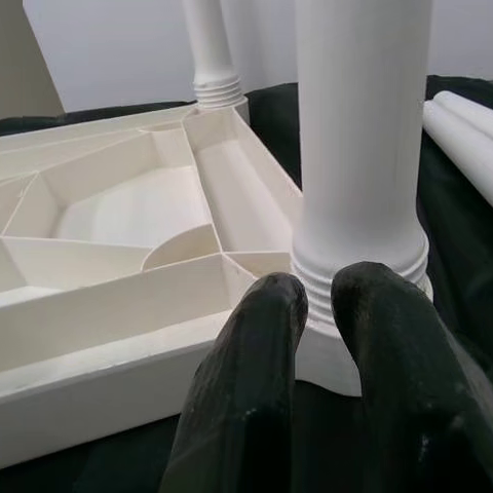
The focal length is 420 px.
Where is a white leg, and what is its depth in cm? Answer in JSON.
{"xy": [362, 50], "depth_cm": 10.3}
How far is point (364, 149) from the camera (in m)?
0.12
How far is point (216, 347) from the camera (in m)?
0.07
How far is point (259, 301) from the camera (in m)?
0.08
